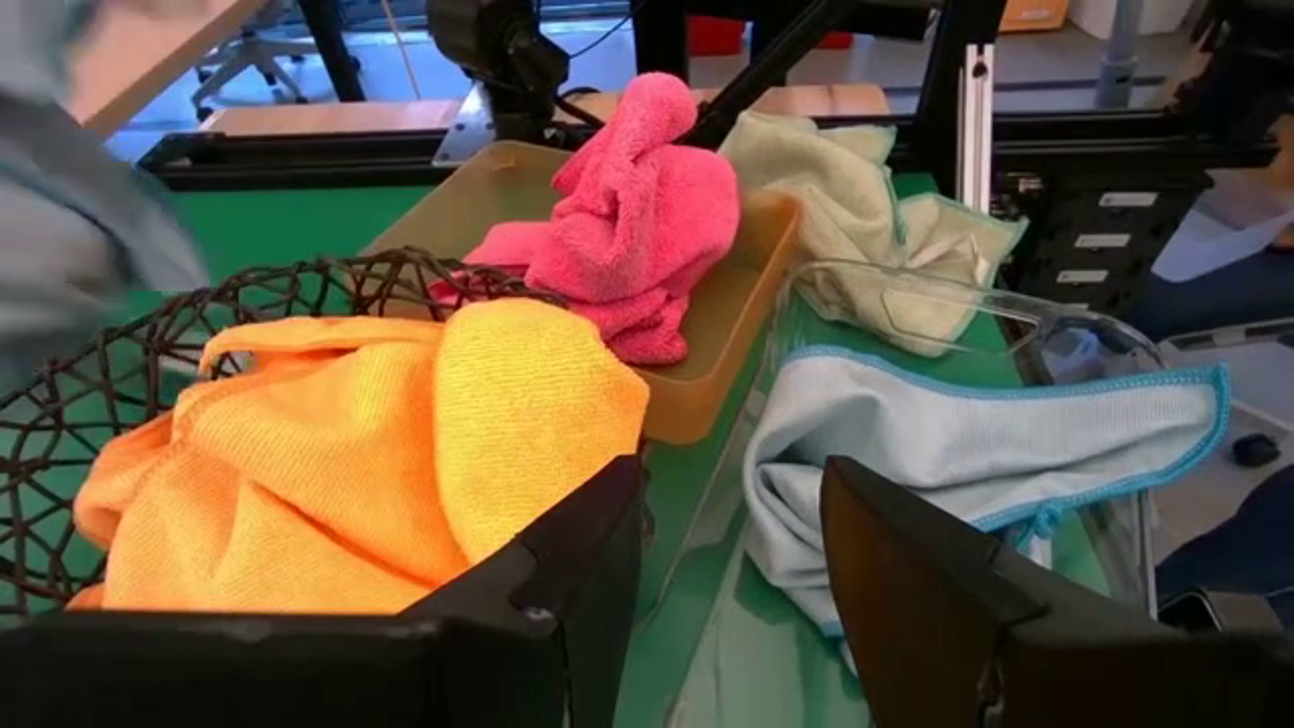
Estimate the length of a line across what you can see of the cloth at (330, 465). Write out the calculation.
True span ≈ 23.6 cm
Edge pixels: (83, 487), (637, 439)
Apparent span = √((637 - 83)² + (487 - 439)²) = 556 px
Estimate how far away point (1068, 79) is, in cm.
242.8
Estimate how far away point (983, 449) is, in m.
0.296
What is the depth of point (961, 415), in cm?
30.7
